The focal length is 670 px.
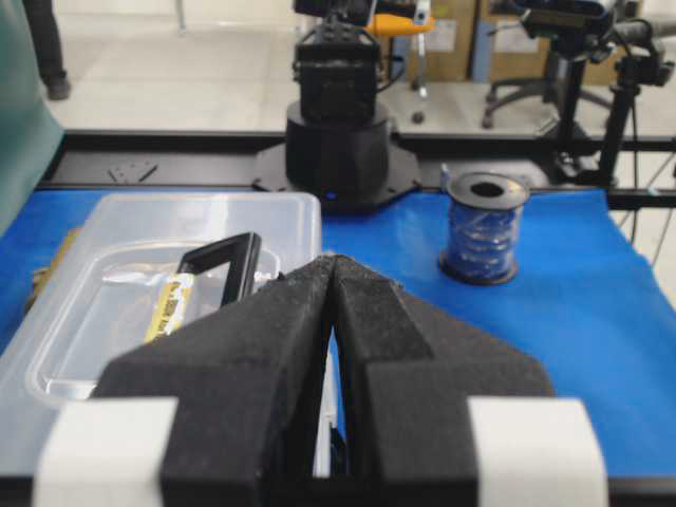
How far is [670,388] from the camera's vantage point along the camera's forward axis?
0.089m

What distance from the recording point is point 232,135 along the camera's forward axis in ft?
3.088

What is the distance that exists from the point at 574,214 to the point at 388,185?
221 millimetres

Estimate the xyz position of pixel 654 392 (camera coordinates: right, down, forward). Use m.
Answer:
(0.043, 0.019, 0.088)

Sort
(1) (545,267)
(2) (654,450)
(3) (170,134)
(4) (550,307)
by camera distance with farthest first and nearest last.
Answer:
(3) (170,134) > (1) (545,267) > (4) (550,307) > (2) (654,450)

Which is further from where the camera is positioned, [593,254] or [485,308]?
[593,254]

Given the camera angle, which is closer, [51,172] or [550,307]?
[550,307]

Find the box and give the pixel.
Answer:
[160,265]

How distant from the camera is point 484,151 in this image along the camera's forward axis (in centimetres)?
94.7

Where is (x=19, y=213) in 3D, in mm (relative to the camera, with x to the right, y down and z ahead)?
(-351, -40, 767)

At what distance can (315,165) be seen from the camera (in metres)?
0.796

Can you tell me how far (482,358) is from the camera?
6.7 cm

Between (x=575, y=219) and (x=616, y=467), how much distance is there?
72.8cm

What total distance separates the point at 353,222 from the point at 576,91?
37.2 centimetres

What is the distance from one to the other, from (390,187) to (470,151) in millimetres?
185

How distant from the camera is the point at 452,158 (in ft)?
3.031

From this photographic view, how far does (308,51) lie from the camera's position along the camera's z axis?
726 mm

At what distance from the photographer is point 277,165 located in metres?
0.877
